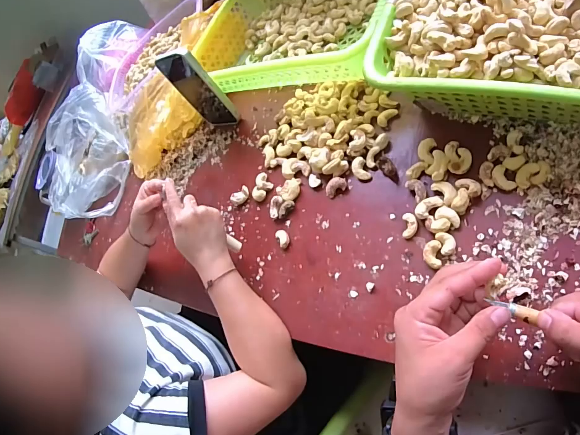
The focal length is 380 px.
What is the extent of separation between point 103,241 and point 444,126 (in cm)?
68.7

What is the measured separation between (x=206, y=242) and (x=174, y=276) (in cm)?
14.3

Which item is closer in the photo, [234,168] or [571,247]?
[571,247]

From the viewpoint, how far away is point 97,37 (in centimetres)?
87.0

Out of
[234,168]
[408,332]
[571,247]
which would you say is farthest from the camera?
[234,168]

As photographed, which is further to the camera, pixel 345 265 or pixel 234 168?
pixel 234 168

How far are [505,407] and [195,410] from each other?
1.116 ft

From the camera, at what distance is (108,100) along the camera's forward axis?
0.80 meters

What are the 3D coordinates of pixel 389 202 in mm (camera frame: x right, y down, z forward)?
(103, -16, 386)

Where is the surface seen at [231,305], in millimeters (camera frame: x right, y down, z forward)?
(-65, 90, 395)

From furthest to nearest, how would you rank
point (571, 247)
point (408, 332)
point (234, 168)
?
point (234, 168), point (571, 247), point (408, 332)

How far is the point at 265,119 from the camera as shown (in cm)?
54.4

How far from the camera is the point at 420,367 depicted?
0.22m

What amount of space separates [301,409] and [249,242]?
0.789ft

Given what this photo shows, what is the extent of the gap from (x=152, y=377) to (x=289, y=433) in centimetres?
23.6

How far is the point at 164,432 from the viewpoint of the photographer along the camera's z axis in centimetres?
31.4

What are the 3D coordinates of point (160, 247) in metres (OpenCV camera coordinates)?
(-0.197, 0.039, 0.544)

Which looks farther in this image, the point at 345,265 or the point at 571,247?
the point at 345,265

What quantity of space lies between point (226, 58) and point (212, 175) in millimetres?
213

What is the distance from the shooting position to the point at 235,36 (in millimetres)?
624

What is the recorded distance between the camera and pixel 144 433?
0.31 meters

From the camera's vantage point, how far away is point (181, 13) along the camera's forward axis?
29.58 inches

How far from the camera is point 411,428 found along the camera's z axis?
0.23m
